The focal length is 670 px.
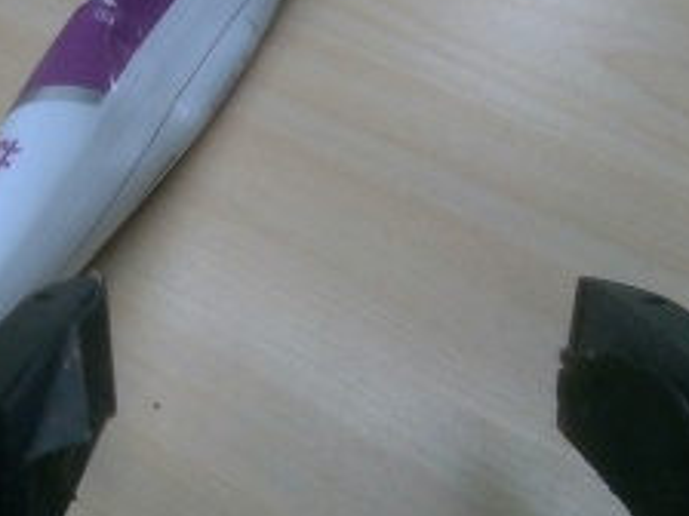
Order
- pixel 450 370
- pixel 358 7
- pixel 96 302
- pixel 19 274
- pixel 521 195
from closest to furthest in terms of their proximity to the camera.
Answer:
pixel 96 302 < pixel 19 274 < pixel 450 370 < pixel 521 195 < pixel 358 7

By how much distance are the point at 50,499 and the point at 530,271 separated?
10.9 cm

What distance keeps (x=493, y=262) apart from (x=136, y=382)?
80 millimetres

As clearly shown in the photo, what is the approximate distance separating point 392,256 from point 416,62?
5.8 cm

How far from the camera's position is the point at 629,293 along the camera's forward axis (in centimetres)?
8.8

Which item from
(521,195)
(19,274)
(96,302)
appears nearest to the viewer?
(96,302)

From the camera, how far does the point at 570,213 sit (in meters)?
0.157

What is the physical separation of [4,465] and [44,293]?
3.1 cm

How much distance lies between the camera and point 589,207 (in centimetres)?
15.7

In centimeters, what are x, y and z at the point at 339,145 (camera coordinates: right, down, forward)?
(-0.2, -2.7, 16.2)

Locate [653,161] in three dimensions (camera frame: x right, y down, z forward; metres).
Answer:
(0.072, -0.023, 0.165)

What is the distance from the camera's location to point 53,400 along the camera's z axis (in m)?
0.072

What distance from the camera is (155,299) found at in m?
0.141

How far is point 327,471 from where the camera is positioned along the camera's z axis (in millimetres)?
126

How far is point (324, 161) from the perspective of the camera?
6.30 inches

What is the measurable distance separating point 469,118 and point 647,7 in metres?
0.065

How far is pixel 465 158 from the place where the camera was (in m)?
0.162

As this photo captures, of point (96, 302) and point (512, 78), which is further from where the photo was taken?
point (512, 78)

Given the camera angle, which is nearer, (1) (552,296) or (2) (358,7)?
(1) (552,296)

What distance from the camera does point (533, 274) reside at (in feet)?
0.487

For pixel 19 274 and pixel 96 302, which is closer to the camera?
pixel 96 302

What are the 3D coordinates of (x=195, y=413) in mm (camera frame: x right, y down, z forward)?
(-30, 31, 129)
